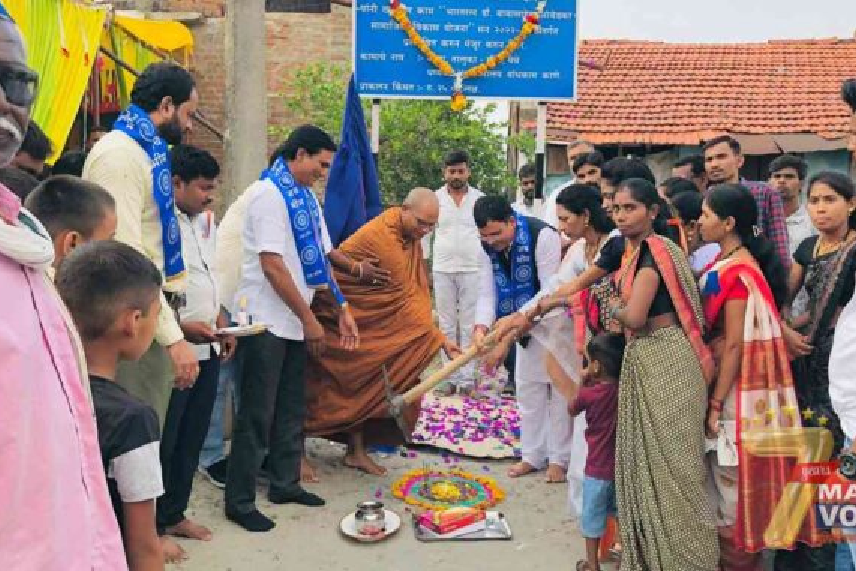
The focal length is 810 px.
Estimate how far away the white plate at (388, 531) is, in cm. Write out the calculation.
Edges: (338, 528), (402, 523)
True size ~ 31.9 cm
Size in pixels = sqrt((402 - 338)**2 + (528 - 523)**2) = 64 px
Distance from the camera = focal length * true size / size in pixels = 810 * 31.9 / 64 = 403.7 cm
